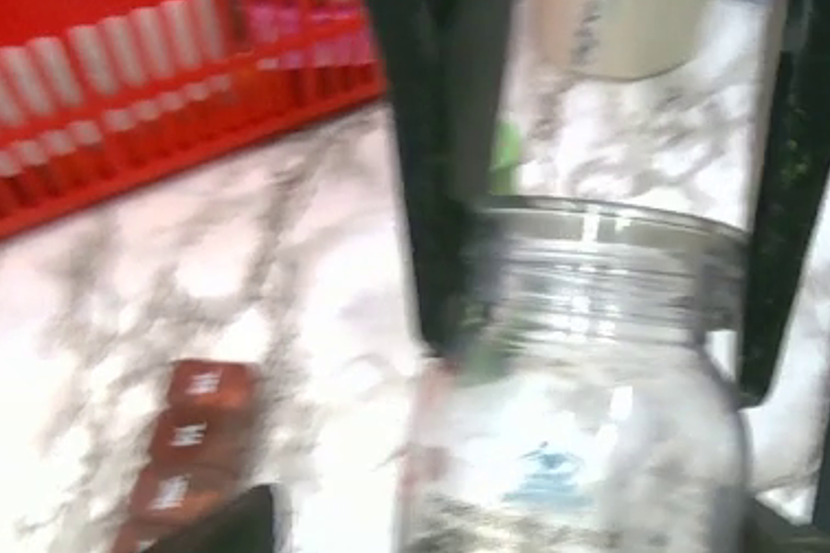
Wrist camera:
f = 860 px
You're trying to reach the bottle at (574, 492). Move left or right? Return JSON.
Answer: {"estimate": "right"}
